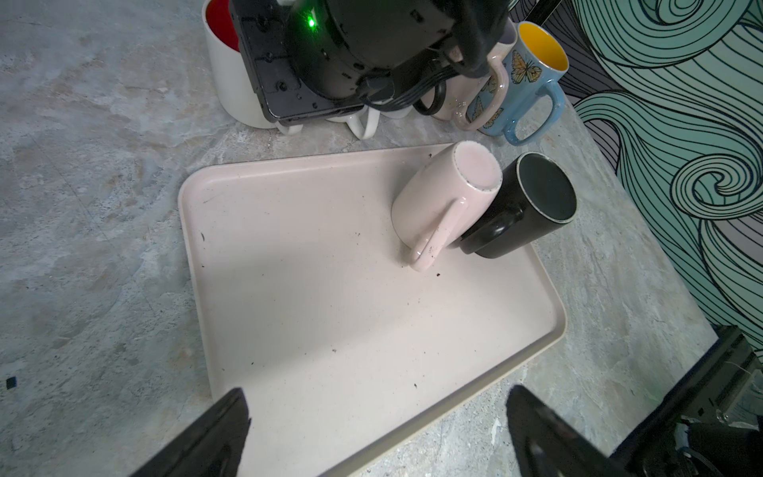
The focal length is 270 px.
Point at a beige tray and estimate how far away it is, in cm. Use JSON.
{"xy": [289, 330], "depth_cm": 23.2}
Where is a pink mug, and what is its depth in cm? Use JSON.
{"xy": [446, 198], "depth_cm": 23.5}
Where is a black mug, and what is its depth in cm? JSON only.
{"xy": [525, 215], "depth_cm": 25.8}
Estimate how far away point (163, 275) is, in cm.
21.7
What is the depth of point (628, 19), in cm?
52.9
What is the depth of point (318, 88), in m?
0.169
